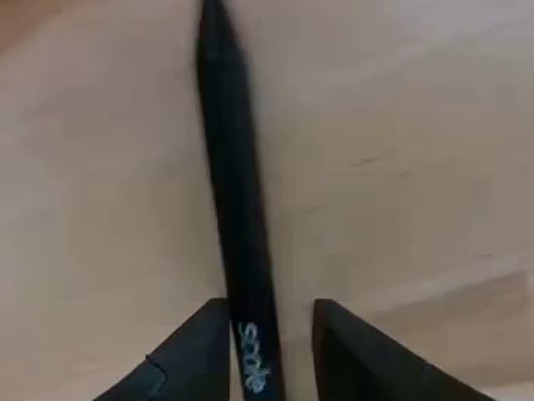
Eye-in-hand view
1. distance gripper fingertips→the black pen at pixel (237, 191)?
3.2 cm
